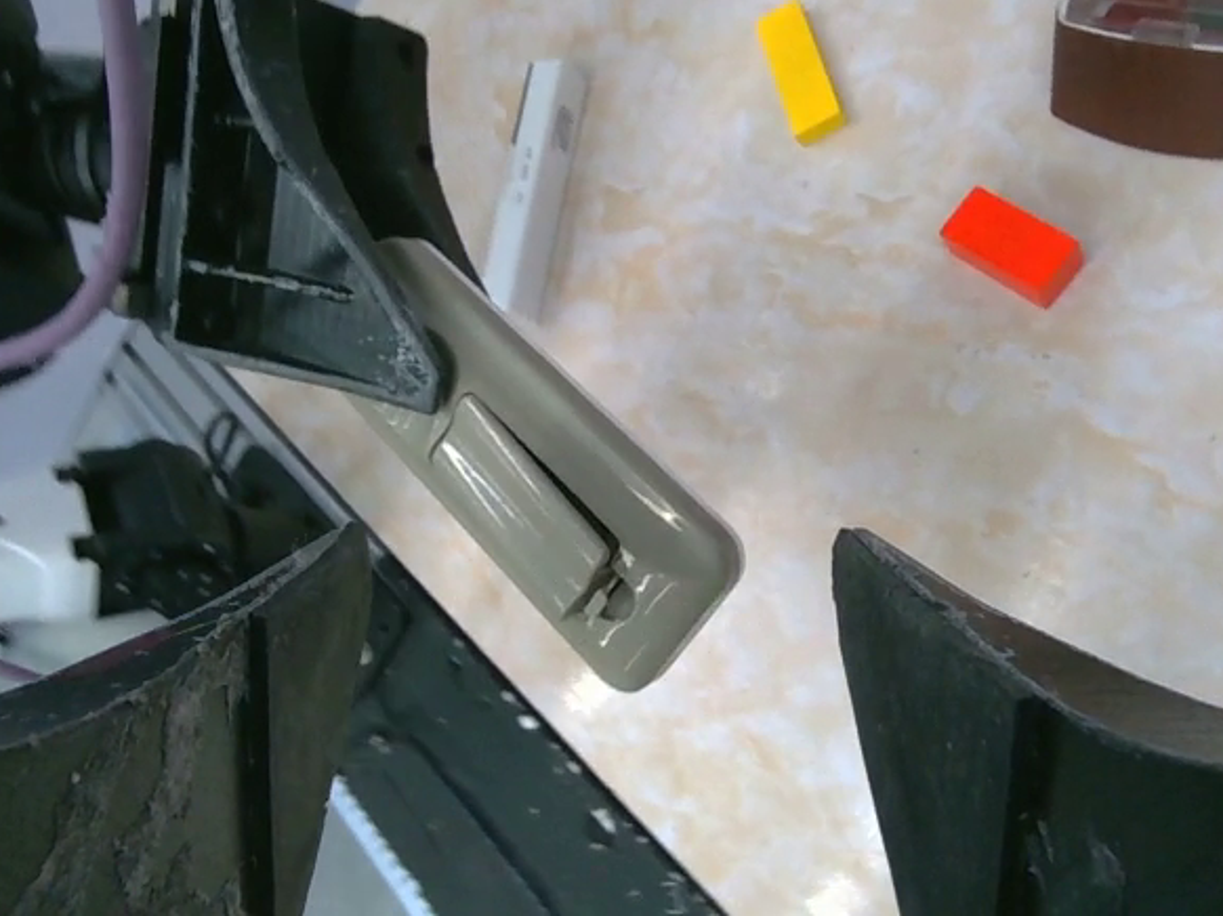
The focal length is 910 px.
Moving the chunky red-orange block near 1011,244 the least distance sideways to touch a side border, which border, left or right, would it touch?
right
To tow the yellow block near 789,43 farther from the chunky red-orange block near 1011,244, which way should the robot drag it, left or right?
left
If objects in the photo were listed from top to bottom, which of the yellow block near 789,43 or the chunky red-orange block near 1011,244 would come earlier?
the yellow block
